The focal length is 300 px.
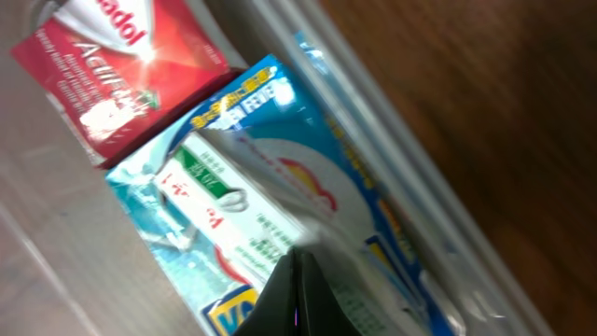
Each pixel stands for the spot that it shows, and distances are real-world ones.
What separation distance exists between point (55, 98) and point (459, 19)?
19.3 centimetres

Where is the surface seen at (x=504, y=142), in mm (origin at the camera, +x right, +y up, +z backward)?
(107, 13, -154)

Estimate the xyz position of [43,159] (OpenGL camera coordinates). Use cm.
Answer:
(-15.2, 0.5, -18.0)

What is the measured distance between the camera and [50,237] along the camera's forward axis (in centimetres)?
18.6

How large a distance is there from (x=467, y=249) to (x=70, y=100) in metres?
0.207

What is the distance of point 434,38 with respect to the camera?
152 millimetres

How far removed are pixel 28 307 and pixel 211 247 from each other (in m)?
0.155

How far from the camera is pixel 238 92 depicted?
0.133 meters

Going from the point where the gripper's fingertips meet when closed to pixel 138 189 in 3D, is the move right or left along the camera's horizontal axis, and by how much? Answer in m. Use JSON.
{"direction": "left", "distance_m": 0.075}

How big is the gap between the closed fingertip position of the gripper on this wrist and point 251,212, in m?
0.027

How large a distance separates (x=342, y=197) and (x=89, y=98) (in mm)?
119

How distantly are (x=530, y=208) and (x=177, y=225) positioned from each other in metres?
0.179

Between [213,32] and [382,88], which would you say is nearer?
[213,32]

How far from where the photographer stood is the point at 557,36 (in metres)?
0.146

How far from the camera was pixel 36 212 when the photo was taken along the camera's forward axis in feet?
0.608

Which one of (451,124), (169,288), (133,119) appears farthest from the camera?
(169,288)

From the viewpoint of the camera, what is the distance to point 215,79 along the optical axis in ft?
0.421

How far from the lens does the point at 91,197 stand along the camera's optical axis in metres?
0.180

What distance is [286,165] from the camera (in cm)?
13.7

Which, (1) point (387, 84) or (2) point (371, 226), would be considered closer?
(2) point (371, 226)

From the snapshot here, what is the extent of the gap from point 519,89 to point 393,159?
0.232 ft

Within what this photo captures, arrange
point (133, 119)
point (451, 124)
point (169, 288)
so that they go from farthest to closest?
point (169, 288) > point (451, 124) > point (133, 119)

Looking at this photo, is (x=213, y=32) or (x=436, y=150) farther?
(x=436, y=150)

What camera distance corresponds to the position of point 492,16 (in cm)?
14.8

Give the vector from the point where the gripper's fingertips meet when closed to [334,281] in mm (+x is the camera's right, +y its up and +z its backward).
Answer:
(14, -5, -11)

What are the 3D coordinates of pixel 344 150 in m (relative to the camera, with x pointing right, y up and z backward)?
(0.022, 0.007, -0.137)

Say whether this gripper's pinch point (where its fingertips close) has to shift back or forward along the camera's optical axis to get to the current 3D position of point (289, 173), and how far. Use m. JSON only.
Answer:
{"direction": "forward", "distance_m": 0.042}
